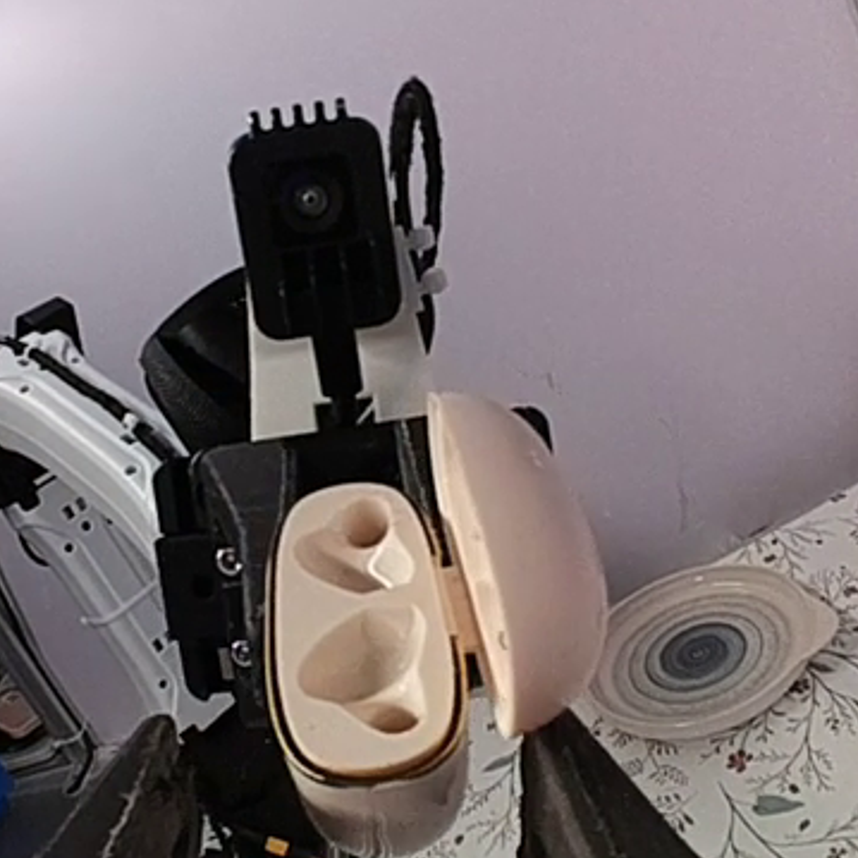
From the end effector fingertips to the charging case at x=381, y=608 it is 20 mm.
